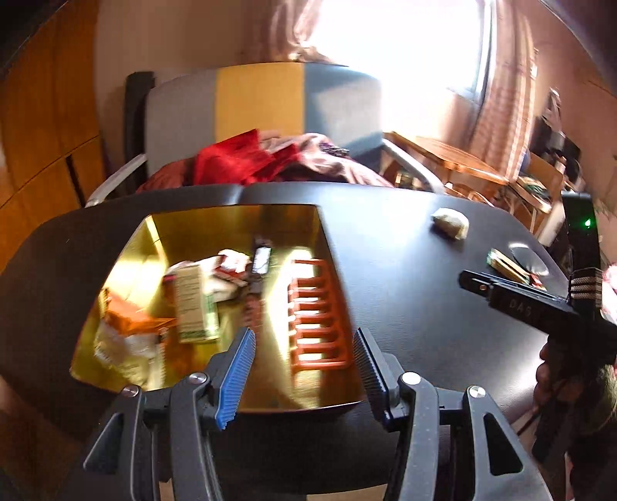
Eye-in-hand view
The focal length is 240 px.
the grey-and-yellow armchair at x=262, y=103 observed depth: 81.6 cm
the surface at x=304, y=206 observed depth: 33.8 cm
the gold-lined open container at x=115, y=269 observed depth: 23.2 cm
